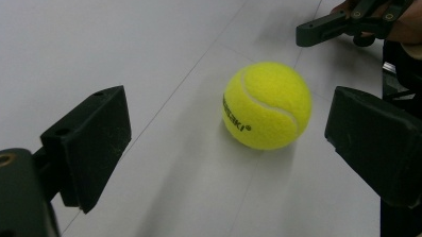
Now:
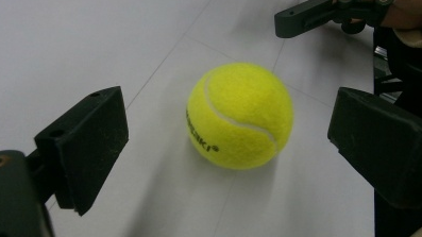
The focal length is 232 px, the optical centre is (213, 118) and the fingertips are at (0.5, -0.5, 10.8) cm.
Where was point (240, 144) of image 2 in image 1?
[270, 123]
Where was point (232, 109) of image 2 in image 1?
[264, 95]
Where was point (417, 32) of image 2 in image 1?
out of view
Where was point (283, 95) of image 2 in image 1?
[304, 87]
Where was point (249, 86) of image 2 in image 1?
[278, 78]
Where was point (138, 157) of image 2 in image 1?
[178, 138]
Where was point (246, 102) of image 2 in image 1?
[275, 90]
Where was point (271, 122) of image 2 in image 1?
[295, 108]
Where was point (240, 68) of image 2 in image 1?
[270, 65]
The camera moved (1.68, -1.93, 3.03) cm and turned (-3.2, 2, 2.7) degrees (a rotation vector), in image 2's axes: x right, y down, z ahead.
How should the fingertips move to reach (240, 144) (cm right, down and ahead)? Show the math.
Match in image 1: (270, 123)
Lens distortion: small
Without the rotation = (270, 123) rotated by (3.2, -2, -2.7) degrees = (261, 108)
Parallax in y = 108 - 144 = -36 px
Pixels from centre = 108 - 118 = -10 px
Depth = (focal length * move down - pixels from centre * move ahead) / parallax = (232 * (-1.93) - (-10) * 3.03) / (-36) = (-447.76 - (-30.3)) / (-36) = -417.46 / (-36) = 11.6 cm
Right of the camera = (x - centre x) * depth / focal length = (240 - 213) * 11.6 / 232 = 1.3 cm
Down from the camera = (y - centre y) * depth / focal length = (144 - 118) * 11.6 / 232 = 1.3 cm
Offset = (right, down, depth) - fingertips = (1.3, 1.3, 11.6) - (0.5, -0.5, 10.8) = (0.8, 1.8, 0.8) cm
Between the fingers? no
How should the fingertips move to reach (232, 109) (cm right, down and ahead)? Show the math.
Match in image 1: (264, 95)
Lens distortion: small
Without the rotation = (264, 95) rotated by (3.2, -2, -2.7) degrees = (254, 80)
Parallax in y = 80 - 109 = -29 px
Pixels from centre = 80 - 118 = -38 px
Depth = (focal length * move down - pixels from centre * move ahead) / parallax = (232 * (-1.93) - (-38) * 3.03) / (-29) = (-447.76 - (-115.14)) / (-29) = -332.62 / (-29) = 11.5 cm
Right of the camera = (x - centre x) * depth / focal length = (232 - 213) * 11.5 / 232 = 0.9 cm
Down from the camera = (y - centre y) * depth / focal length = (109 - 118) * 11.5 / 232 = -0.4 cm
Offset = (right, down, depth) - fingertips = (0.9, -0.4, 11.5) - (0.5, -0.5, 10.8) = (0.4, 0.1, 0.7) cm
Between the fingers? maybe
